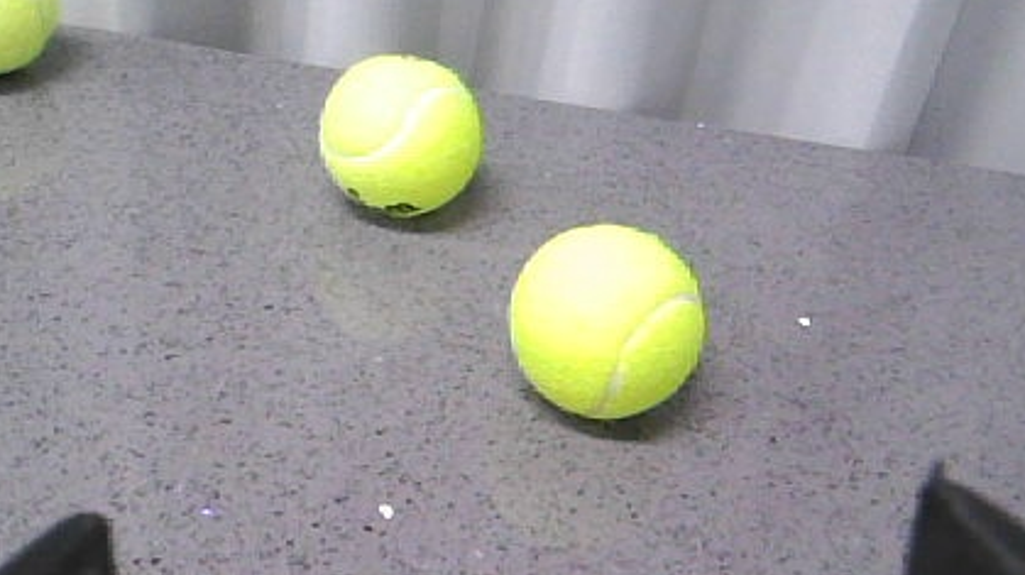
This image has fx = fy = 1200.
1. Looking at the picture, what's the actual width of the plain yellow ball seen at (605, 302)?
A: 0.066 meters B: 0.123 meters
A
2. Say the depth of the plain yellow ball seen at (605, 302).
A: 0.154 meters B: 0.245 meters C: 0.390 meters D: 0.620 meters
C
